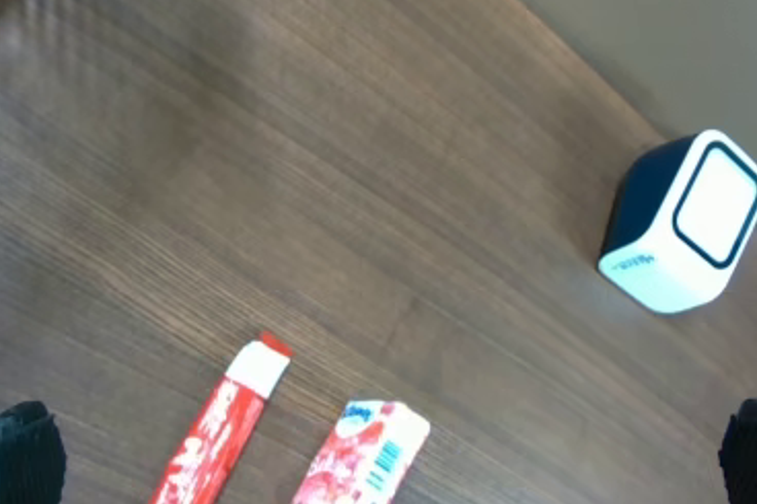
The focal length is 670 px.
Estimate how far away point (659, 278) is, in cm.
50.3
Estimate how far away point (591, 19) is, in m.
0.556
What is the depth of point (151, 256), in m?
0.349
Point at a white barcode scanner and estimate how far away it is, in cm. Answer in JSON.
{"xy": [690, 202], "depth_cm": 49.1}
